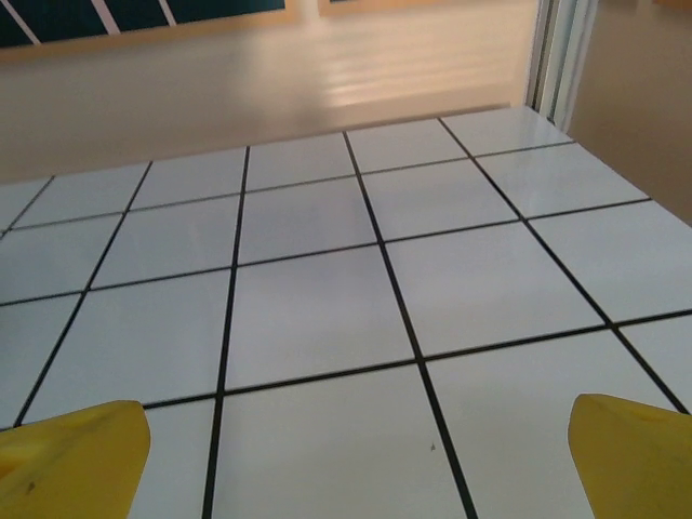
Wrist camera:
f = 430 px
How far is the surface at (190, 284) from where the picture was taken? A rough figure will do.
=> 11in
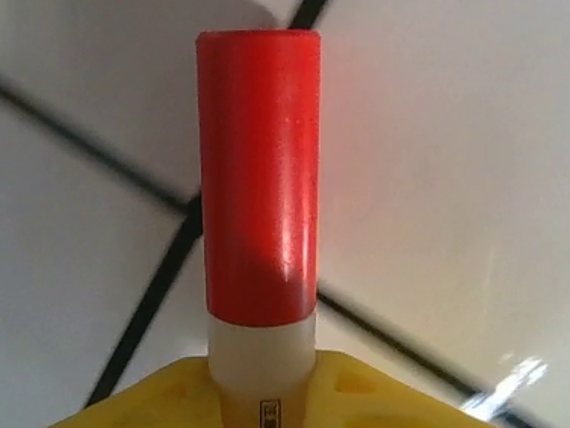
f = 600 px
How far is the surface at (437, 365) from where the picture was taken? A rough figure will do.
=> 4in
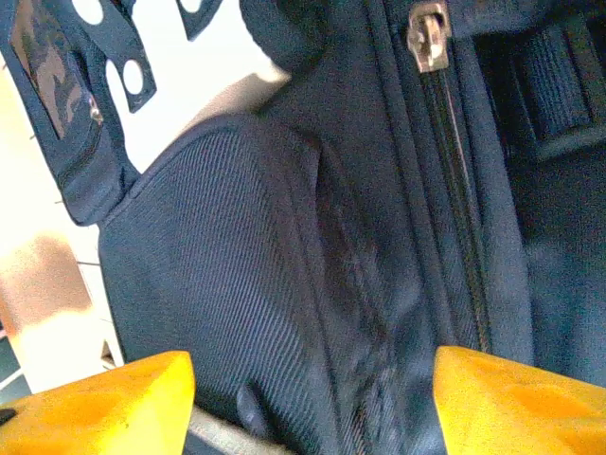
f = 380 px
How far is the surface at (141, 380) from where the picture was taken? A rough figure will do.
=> 3in
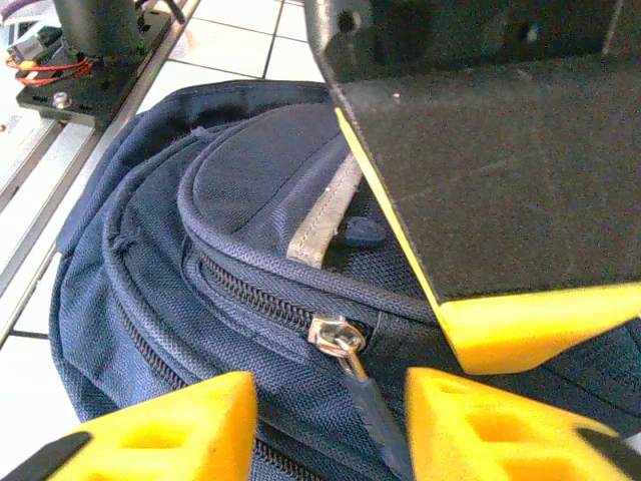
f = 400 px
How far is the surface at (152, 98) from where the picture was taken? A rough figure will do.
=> 14in
